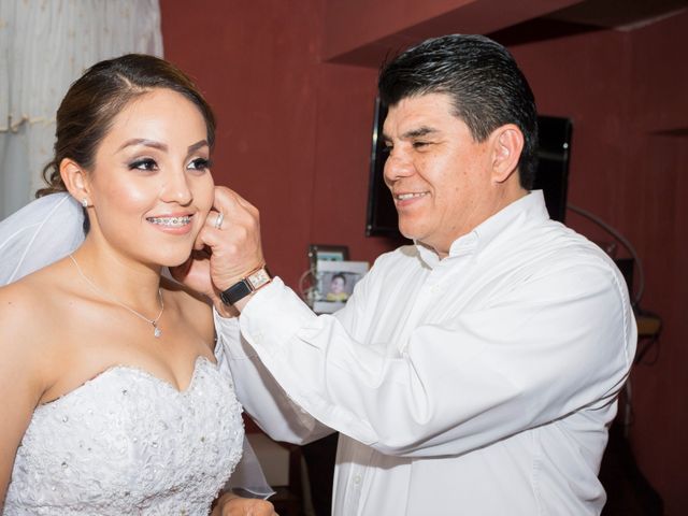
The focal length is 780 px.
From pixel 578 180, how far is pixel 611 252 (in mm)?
484

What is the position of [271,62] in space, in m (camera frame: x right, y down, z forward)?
(-0.37, -1.01, 4.05)

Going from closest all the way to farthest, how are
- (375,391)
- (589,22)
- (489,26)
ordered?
(375,391) < (489,26) < (589,22)

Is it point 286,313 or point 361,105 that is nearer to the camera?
point 286,313

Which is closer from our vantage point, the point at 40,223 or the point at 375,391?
the point at 375,391

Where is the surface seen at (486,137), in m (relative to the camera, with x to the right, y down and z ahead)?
(0.32, -0.27, 1.77)

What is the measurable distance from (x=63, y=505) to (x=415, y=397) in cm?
71

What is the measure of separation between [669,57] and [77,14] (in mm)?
3283

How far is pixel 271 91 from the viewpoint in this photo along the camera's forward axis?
4055mm

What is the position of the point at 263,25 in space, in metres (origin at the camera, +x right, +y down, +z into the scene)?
(-0.41, -1.20, 4.02)

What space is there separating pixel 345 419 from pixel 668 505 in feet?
13.1

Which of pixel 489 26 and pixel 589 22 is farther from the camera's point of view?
pixel 589 22

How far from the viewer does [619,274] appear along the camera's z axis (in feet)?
5.36

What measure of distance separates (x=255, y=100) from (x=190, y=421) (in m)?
2.64

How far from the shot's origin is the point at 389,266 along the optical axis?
2.13 meters

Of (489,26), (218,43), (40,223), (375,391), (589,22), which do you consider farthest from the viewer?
(589,22)

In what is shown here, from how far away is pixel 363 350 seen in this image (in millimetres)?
1535

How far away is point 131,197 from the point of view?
5.08 ft

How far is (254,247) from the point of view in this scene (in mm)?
1605

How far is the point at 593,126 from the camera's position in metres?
4.85

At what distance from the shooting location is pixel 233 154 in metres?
3.98

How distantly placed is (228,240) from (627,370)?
2.86 feet

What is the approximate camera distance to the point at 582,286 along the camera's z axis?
1535 millimetres
